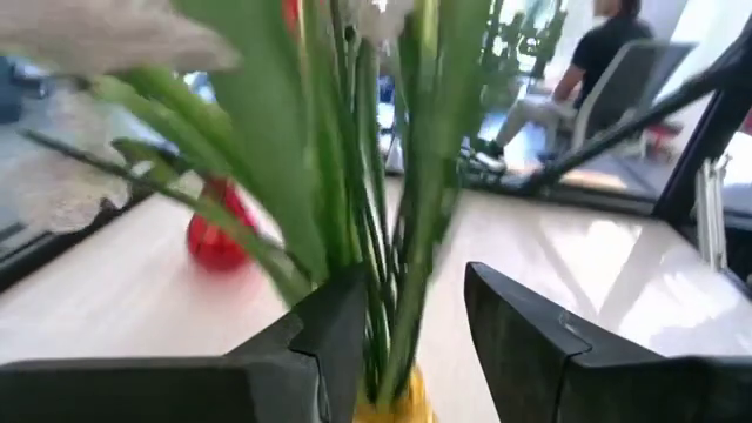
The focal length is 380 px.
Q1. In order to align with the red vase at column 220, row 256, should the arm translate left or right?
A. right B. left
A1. B.

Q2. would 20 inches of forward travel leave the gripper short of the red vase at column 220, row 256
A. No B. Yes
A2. A.

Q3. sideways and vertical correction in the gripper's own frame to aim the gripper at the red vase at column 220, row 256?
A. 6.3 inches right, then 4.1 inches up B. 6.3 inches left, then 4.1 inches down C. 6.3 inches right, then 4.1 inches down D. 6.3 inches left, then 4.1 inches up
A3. B.

